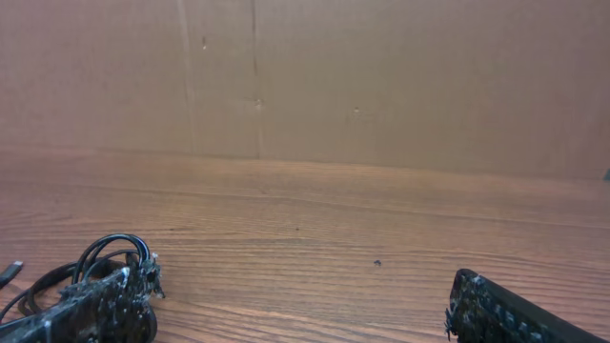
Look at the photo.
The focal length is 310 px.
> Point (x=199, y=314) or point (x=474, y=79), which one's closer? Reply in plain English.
Should be point (x=199, y=314).
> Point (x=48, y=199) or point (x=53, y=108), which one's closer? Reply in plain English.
Should be point (x=48, y=199).
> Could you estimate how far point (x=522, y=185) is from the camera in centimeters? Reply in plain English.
54.8 cm, roughly.
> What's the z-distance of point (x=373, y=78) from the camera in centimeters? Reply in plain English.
It's about 56.3 cm away.
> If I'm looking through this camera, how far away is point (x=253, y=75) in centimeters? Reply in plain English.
Point (x=253, y=75) sits about 59.2 cm away.
